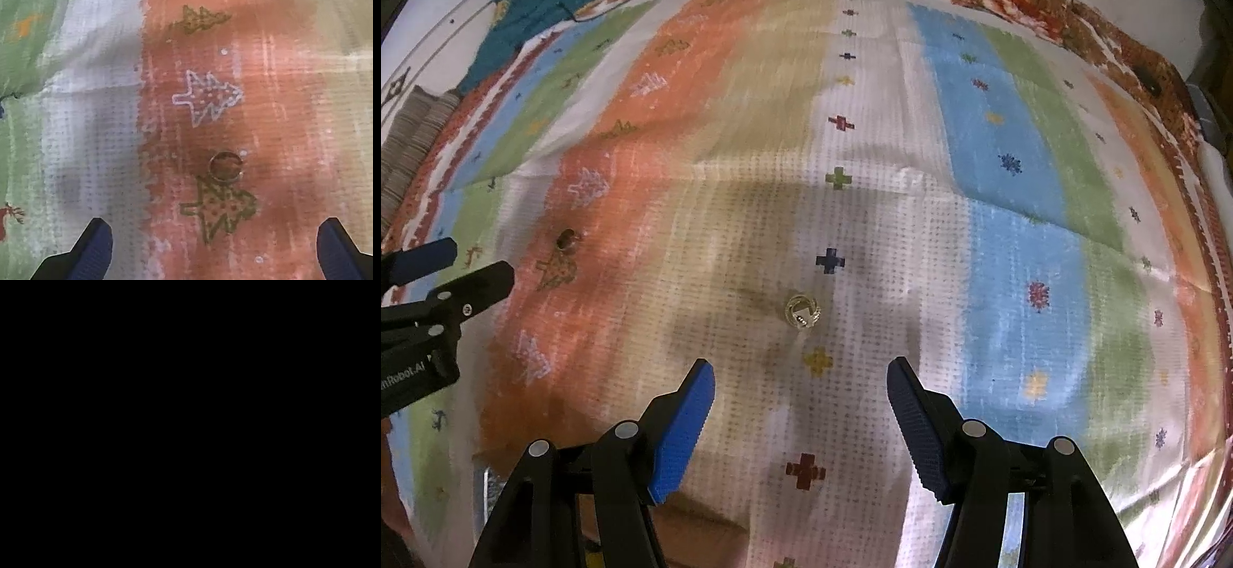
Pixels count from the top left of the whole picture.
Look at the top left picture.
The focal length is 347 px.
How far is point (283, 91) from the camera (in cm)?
21.0
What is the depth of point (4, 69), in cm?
22.6
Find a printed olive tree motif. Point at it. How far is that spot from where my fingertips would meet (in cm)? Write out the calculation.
Where the fingertips would meet: pixel (212, 227), depth ≈ 13.1 cm
Printed olive tree motif: pixel (221, 208), depth ≈ 18.4 cm
Ahead = object depth - fingertip depth = 18.4 - 13.1 = 5.3 cm
Right of the fingertips ≈ 0.4 cm
Down from the fingertips ≈ 0.4 cm
Distance = √(ahead² + right² + down²) = √(5.3² + 0.4² + 0.4²) = 5.3 cm
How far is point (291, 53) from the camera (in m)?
0.22
